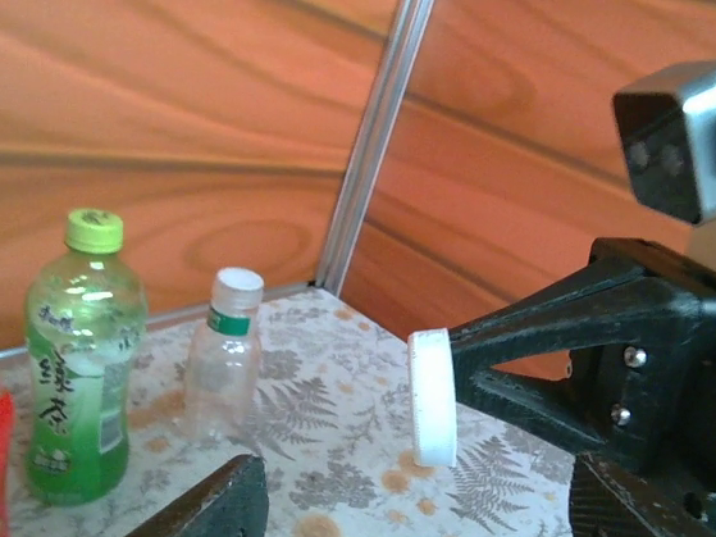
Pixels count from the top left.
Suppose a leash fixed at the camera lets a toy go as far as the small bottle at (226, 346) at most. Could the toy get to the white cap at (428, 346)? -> yes
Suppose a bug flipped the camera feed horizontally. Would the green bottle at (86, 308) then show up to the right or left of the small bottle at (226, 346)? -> right
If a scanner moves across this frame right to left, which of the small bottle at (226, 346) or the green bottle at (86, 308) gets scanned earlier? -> the small bottle
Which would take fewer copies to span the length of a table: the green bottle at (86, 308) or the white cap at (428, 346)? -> the green bottle
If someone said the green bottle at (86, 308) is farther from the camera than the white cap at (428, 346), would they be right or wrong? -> right
